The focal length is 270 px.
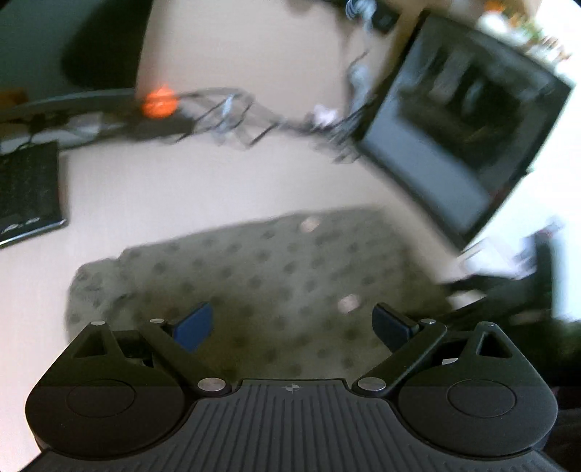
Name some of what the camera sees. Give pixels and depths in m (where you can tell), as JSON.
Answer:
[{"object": "black keyboard", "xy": [25, 189]}, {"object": "orange plug", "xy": [160, 104], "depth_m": 0.331}, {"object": "dark monitor", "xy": [458, 145], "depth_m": 0.426}, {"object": "beige table", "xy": [203, 189], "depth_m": 0.318}, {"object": "olive-green garment", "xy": [276, 276], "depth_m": 0.220}]

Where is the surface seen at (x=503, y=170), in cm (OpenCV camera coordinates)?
(37.6, -12.2, 36.3)

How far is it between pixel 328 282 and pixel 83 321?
0.670ft

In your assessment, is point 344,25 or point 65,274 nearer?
point 65,274

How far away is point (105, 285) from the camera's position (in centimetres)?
16.5

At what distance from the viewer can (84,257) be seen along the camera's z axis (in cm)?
19.2

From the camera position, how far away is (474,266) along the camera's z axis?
17.41 inches

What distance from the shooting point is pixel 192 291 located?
0.189m

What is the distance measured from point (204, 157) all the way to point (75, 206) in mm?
198

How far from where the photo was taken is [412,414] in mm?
46

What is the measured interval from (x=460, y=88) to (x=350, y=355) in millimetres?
510

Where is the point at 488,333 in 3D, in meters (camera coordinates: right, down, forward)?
(0.070, 0.033, 0.073)

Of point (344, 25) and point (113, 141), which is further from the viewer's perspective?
point (344, 25)

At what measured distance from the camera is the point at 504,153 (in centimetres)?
35.7

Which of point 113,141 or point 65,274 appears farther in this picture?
point 113,141

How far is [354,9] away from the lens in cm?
36.9

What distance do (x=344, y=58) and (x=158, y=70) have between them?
37.8 centimetres

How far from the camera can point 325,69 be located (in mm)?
489
